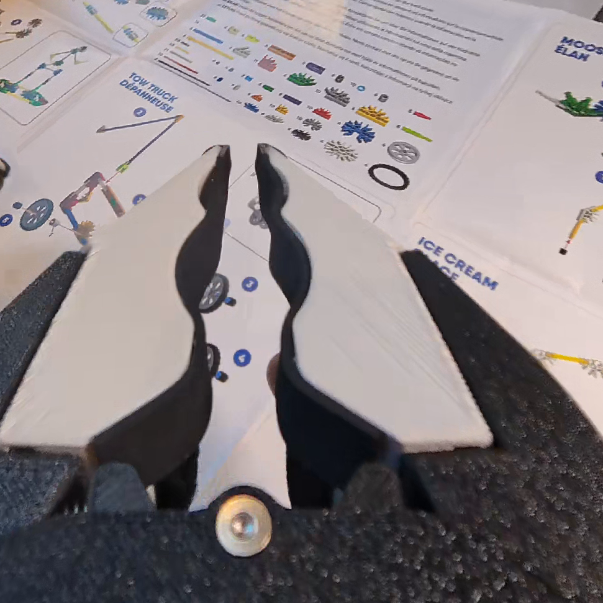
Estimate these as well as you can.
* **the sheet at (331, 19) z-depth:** 27.8 centimeters
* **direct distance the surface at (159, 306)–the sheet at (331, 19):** 26.3 centimeters
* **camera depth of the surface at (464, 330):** 8.5 centimeters
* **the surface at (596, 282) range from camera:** 21.1 centimeters
